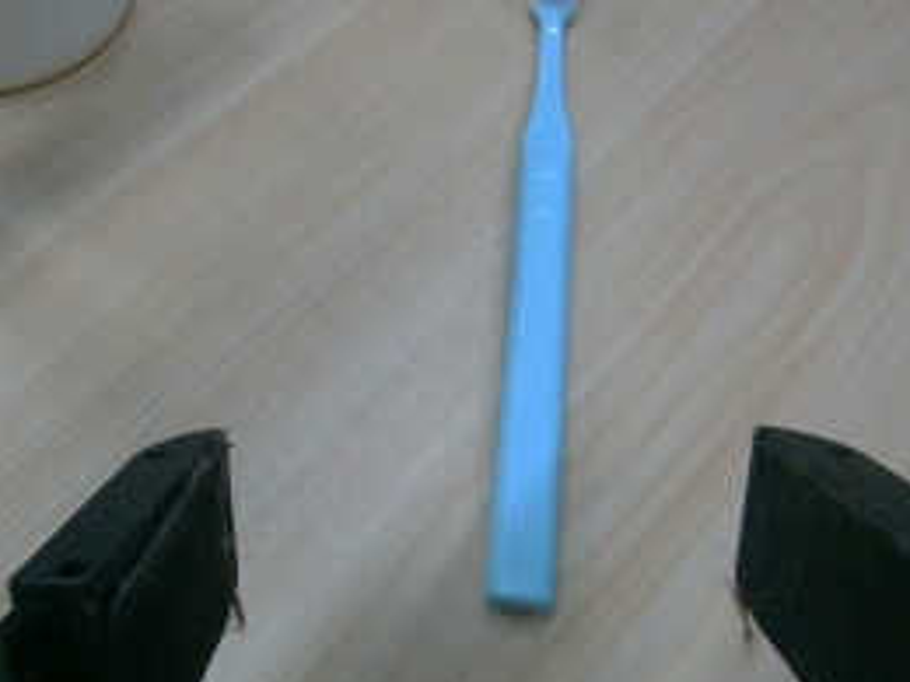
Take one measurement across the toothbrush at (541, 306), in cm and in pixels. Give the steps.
True size ~ 1.2 cm
Edge pixels: (509, 305), (569, 308)
Size in the image = sqrt((569 - 509)**2 + (308 - 305)**2) = 60 px
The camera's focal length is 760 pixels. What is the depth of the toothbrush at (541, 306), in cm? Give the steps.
Distance = focal length * true size / size in the image = 760 * 1.2 / 60 = 15.2 cm
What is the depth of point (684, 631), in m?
0.139
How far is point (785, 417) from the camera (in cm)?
15.7
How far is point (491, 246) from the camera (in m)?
0.174
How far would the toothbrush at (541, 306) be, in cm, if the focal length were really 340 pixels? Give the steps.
Distance = focal length * true size / size in the image = 340 * 1.2 / 60 = 6.8 cm
